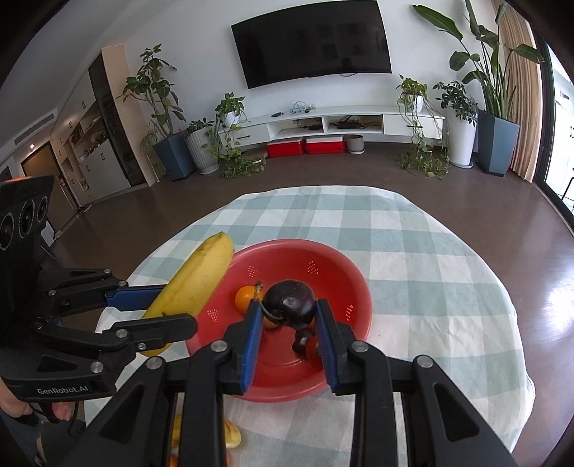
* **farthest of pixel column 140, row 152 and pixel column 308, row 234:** pixel column 140, row 152
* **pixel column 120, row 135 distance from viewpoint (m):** 2.01
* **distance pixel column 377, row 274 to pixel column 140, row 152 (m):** 3.10
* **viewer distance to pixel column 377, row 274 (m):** 0.27
